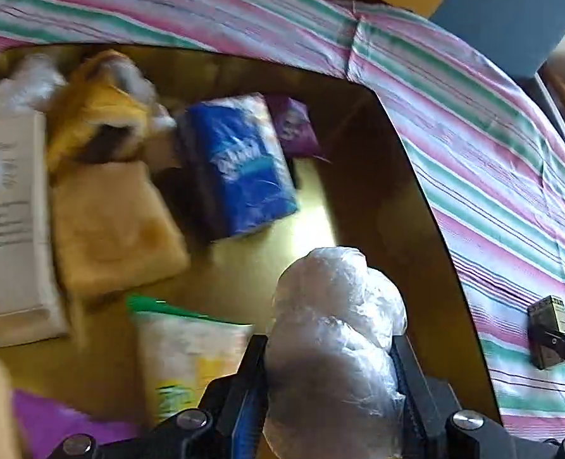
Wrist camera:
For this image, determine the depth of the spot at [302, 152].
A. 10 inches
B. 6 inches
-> A
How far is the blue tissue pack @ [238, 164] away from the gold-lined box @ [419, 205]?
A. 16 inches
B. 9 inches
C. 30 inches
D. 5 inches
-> D
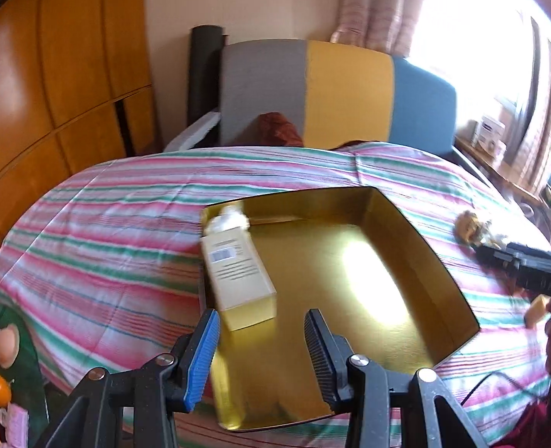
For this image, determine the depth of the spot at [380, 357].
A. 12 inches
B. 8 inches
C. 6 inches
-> B
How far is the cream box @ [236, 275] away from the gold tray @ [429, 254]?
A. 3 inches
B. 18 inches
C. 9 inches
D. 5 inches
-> C
